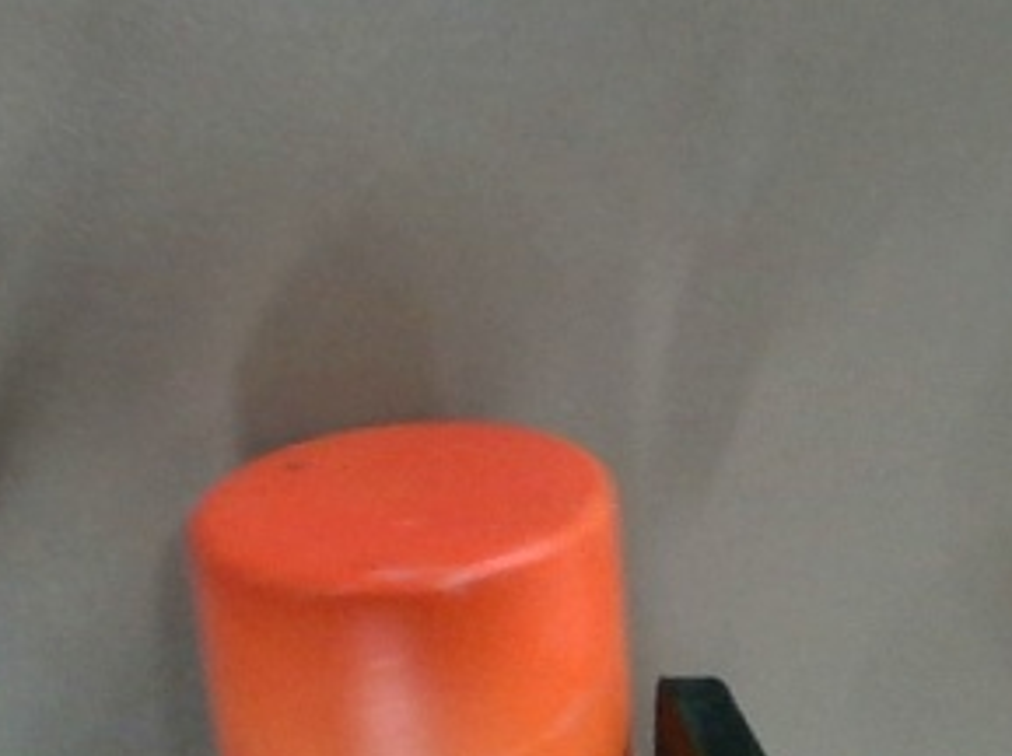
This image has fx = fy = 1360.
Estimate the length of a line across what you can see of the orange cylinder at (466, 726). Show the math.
Actual size ≈ 4.1 cm
Edges: (218, 744), (627, 715)
Size in pixels = √((627 - 218)² + (744 - 715)²) = 410 px
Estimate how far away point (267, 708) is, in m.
0.130
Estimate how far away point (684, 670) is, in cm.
18.2
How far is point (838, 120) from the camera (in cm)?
17.7
